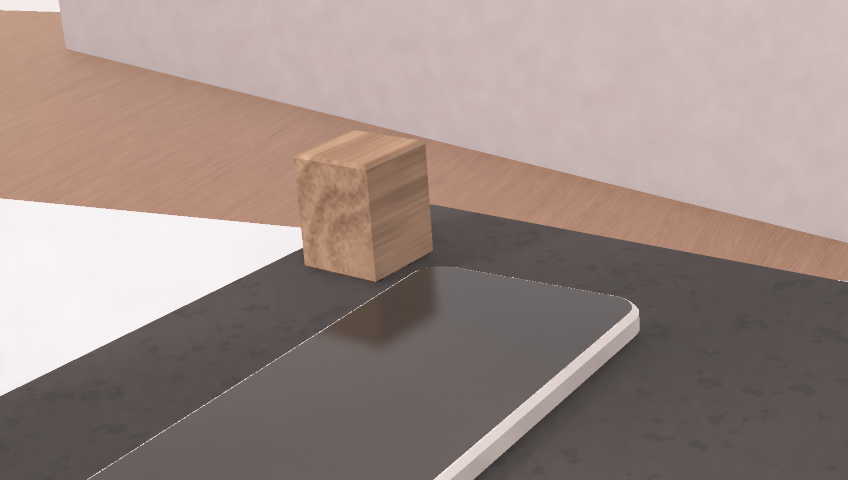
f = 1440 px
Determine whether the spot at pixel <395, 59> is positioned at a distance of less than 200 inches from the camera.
yes
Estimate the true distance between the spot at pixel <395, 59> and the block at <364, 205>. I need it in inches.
135.7
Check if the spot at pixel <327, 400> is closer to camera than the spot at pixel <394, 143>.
yes
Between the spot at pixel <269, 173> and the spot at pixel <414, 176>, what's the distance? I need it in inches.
127.3
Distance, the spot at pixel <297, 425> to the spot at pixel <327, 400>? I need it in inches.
0.6
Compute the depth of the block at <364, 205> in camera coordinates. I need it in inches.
17.6
